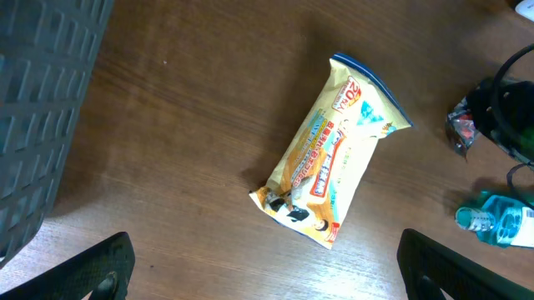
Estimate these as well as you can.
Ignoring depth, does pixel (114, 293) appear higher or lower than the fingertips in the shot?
In the shot, pixel (114, 293) appears lower than the fingertips.
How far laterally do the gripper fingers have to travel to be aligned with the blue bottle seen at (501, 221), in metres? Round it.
Looks like 0.32 metres right.
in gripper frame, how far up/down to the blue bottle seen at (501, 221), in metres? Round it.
Move the gripper 0.18 metres down.
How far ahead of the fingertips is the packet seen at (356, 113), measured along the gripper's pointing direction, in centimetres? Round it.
Looks like 22 centimetres.
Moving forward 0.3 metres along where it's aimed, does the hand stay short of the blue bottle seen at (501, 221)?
No
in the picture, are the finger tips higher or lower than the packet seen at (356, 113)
In the picture, the finger tips appear lower than the packet seen at (356, 113).
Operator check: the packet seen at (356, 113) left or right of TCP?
From what I can see, right.
